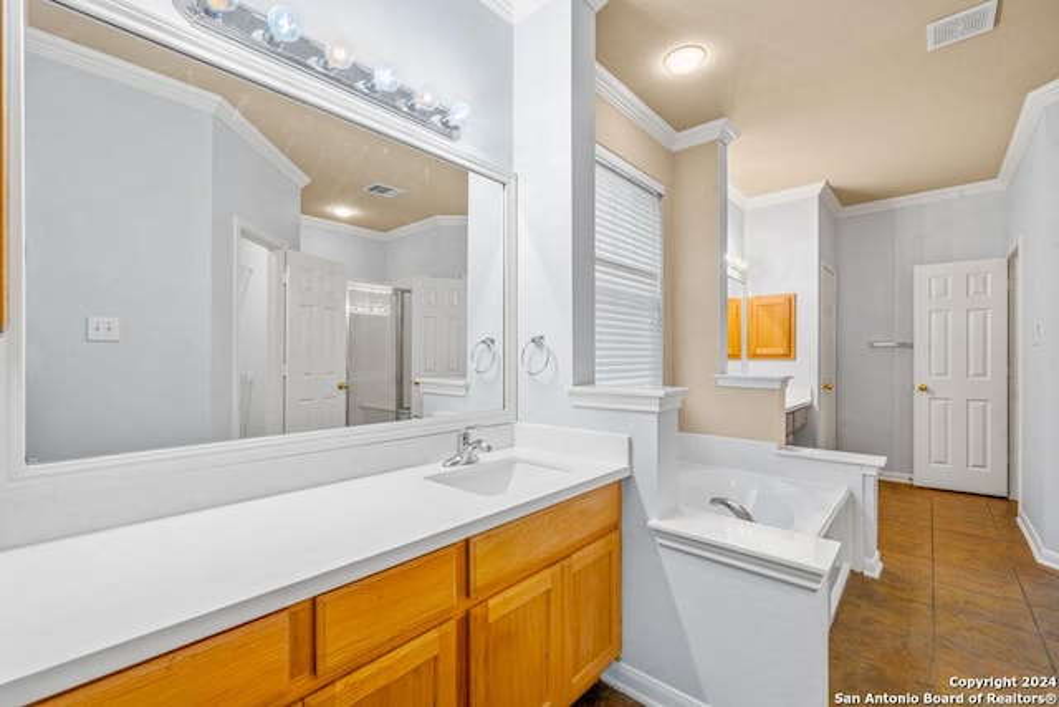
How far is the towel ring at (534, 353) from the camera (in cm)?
198.1
